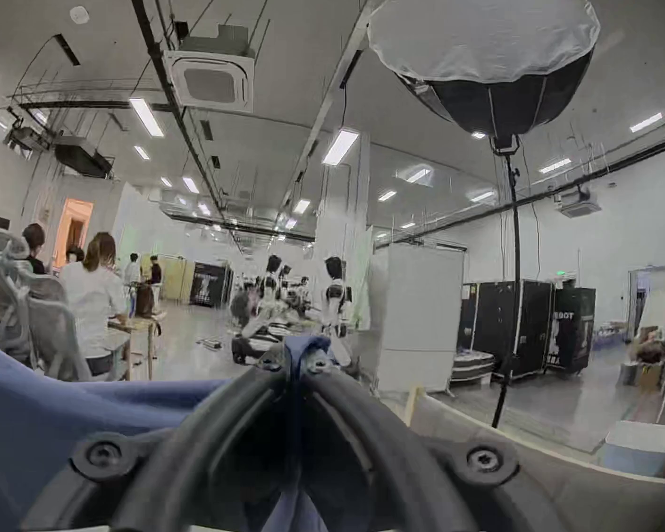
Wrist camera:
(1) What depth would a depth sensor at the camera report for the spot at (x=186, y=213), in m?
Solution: 7.01 m
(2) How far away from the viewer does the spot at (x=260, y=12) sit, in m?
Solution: 2.75 m
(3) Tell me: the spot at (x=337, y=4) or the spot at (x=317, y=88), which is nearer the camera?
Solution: the spot at (x=337, y=4)
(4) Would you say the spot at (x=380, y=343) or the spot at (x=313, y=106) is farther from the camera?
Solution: the spot at (x=313, y=106)
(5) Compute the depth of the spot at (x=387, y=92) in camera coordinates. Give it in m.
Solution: 4.44 m
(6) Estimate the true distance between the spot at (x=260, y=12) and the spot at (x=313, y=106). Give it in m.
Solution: 2.46 m
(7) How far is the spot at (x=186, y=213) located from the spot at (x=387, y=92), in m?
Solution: 6.31 m
